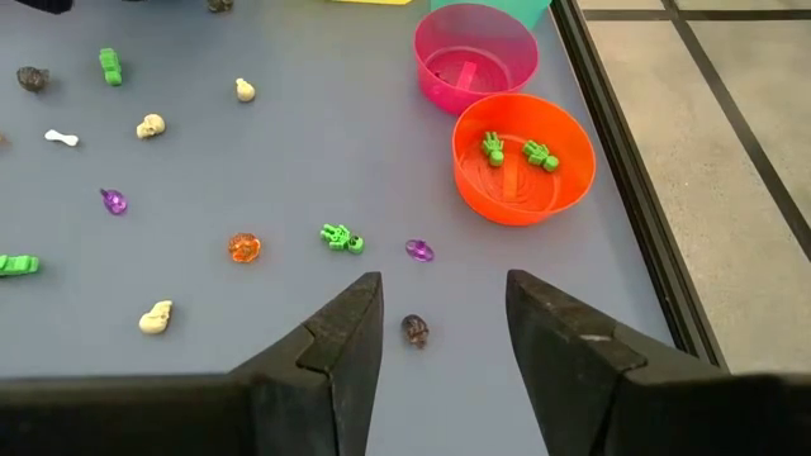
Query: The orange bowl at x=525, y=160, relative to the gripper: left side or right side?
Result: right
Query: How far into the scene is the orange bowl, counting from the camera?
Result: 38.0 cm
